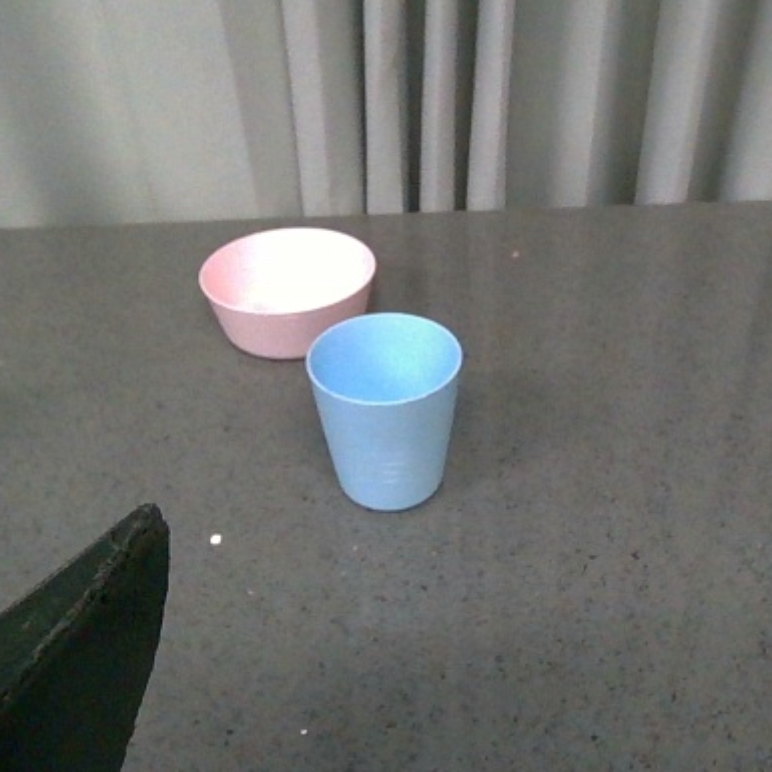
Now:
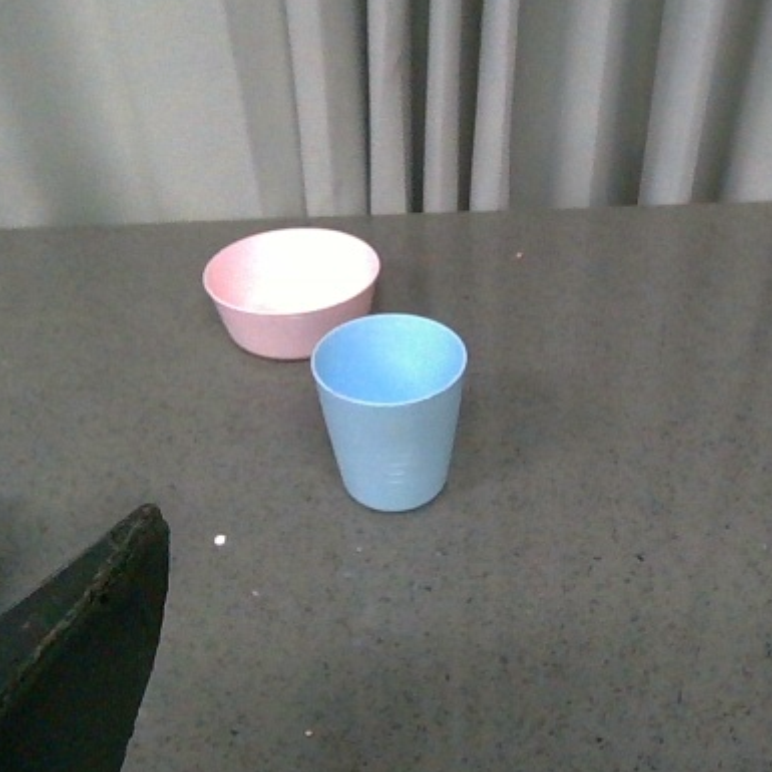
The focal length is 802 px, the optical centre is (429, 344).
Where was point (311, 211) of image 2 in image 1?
[308, 211]
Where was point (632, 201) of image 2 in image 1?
[628, 200]
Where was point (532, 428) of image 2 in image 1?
[528, 427]
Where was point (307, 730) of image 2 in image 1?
[303, 729]
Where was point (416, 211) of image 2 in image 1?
[412, 211]
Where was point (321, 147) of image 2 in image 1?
[318, 147]
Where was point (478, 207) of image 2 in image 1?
[474, 206]
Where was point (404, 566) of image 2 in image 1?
[399, 565]
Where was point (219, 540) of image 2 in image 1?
[215, 539]
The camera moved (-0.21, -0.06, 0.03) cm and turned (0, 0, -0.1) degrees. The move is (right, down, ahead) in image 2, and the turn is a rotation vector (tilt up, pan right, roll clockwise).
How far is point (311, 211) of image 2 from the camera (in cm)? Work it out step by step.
Same point in image 1: (308, 211)
Lens distortion: small
Without the rotation = (308, 211) rotated by (0, 0, 0.1) degrees = (308, 211)
Disparity in x = 308 - 311 = -3 px, too small to triangulate
Estimated depth ≈ 73.6 cm
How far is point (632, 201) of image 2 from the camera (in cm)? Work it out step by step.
Same point in image 1: (628, 200)
Lens distortion: small
Without the rotation = (628, 200) rotated by (0, 0, 0.1) degrees = (628, 200)
Disparity in x = 628 - 632 = -4 px, too small to triangulate
Estimated depth ≈ 76.6 cm
